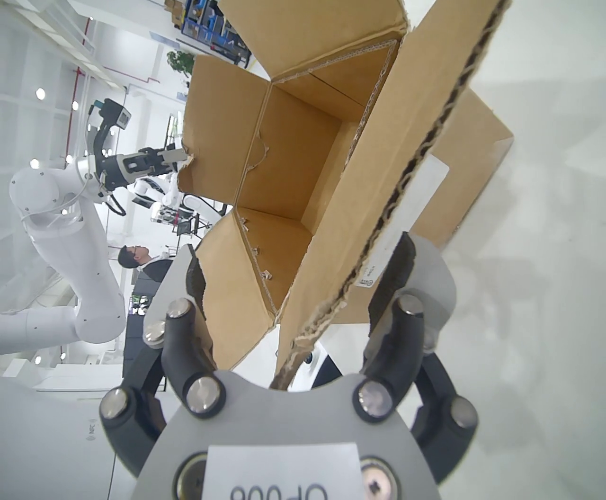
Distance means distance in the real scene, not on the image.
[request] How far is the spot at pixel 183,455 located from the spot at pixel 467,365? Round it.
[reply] 0.25m
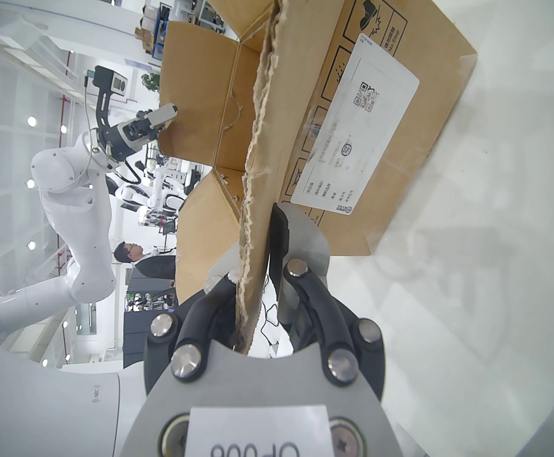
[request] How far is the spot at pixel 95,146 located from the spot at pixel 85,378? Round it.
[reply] 0.45m
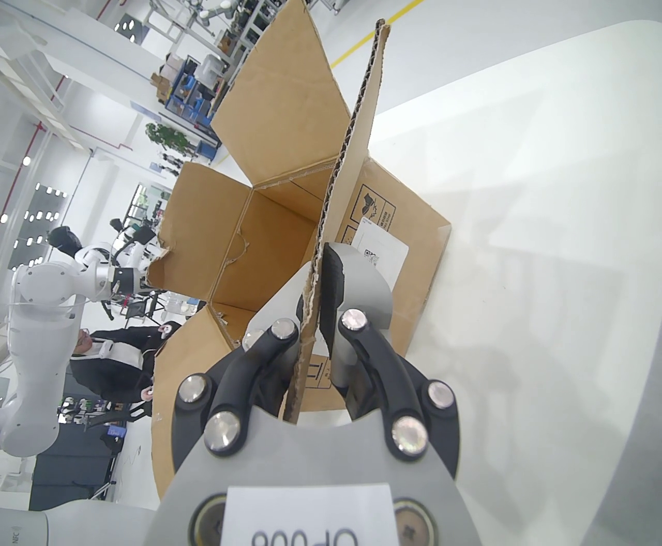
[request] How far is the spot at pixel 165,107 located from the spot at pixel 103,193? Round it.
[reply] 2.87m
